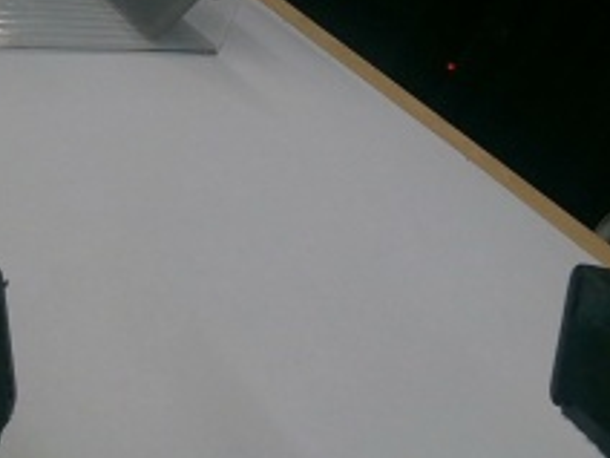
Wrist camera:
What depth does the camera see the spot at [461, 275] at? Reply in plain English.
Estimated at 33.8 cm.
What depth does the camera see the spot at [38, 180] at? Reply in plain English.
Estimated at 25.1 cm.
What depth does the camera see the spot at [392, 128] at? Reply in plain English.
Estimated at 45.7 cm.
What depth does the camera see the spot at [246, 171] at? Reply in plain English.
Estimated at 32.7 cm.
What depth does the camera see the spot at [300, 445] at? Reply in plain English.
Estimated at 20.7 cm.
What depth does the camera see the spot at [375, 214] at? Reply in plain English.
Estimated at 34.9 cm.
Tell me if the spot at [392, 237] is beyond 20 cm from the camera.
Yep.
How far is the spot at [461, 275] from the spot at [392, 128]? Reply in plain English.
The distance is about 15.4 cm.
